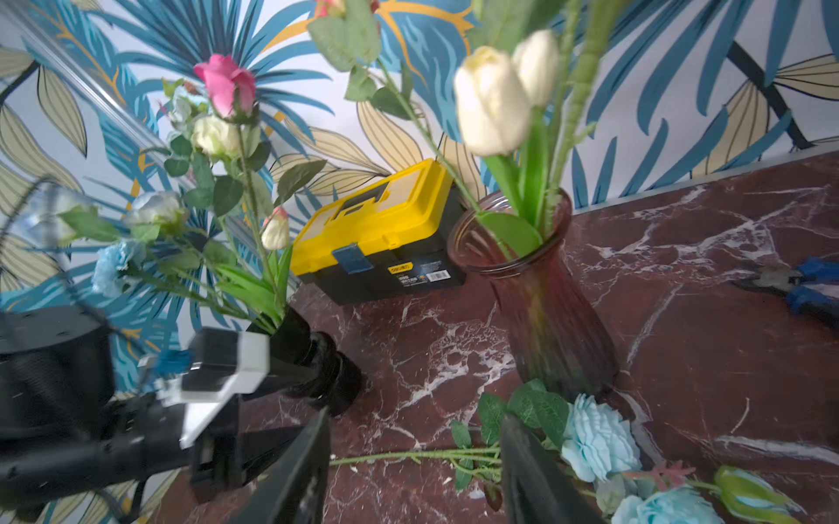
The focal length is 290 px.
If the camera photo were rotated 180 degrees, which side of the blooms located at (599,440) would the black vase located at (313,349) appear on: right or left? right
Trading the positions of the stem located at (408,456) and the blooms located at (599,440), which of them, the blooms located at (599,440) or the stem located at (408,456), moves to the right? the stem
